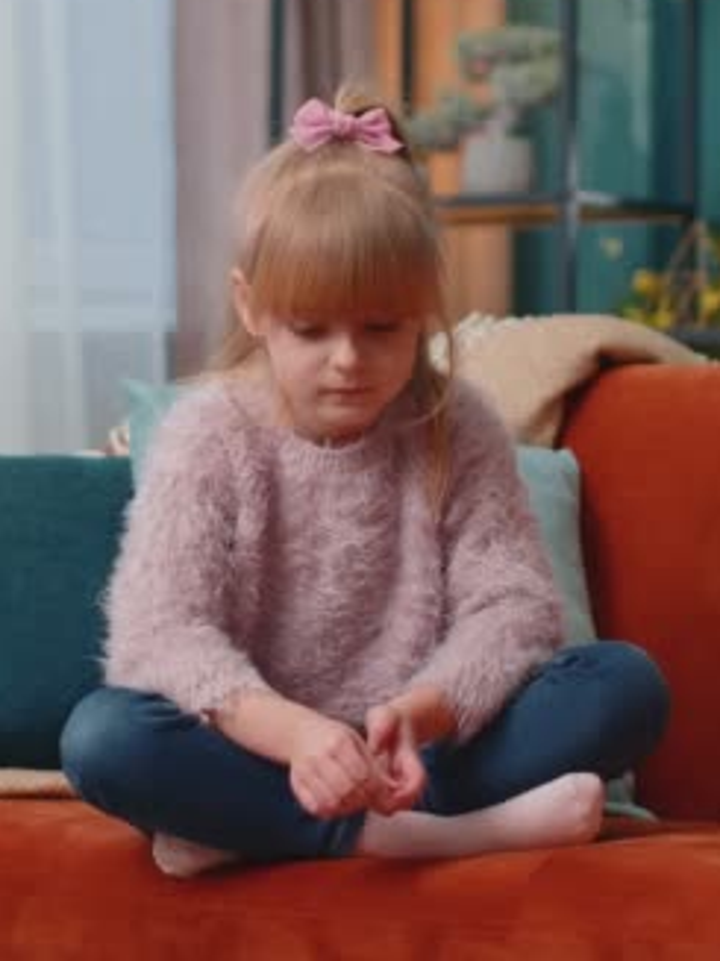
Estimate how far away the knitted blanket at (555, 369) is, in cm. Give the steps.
Endpoints: (458, 358), (708, 362)
True span ~ 23.9 cm
Span in the image = sqrt((708 - 458)**2 + (362 - 358)**2) = 250 px
Focal length ~ 2820 px
Distance = focal length * true span / span in the image = 2820 * 23.9 / 250 = 269.6 cm
